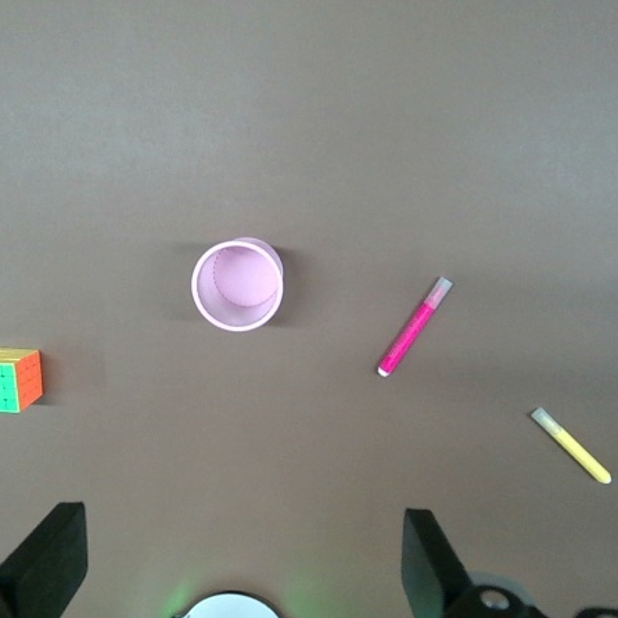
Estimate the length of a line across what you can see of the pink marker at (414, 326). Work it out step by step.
Physical size ≈ 13.2 cm
Edge pixels: (381, 374), (447, 280)
Size in pixels = sqrt((447 - 381)^2 + (374 - 280)^2) = 115 px
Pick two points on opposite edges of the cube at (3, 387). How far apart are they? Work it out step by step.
Physical size ≈ 7.8 cm
Edge pixels: (3, 348), (3, 412)
Size in pixels = 412 - 348 = 64 px
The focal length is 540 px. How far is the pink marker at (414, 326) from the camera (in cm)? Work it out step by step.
Depth = focal length * physical size / size in pixels = 540 * 13.2 / 115 = 62.0 cm
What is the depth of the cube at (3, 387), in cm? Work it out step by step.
Depth = focal length * physical size / size in pixels = 540 * 7.8 / 64 = 65.8 cm
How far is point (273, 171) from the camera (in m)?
0.59
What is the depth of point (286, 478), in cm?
69.0
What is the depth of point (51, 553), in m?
0.13
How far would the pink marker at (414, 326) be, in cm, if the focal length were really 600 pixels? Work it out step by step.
Depth = focal length * physical size / size in pixels = 600 * 13.2 / 115 = 68.9 cm
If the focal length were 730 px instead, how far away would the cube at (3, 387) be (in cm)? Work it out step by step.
Depth = focal length * physical size / size in pixels = 730 * 7.8 / 64 = 89.0 cm
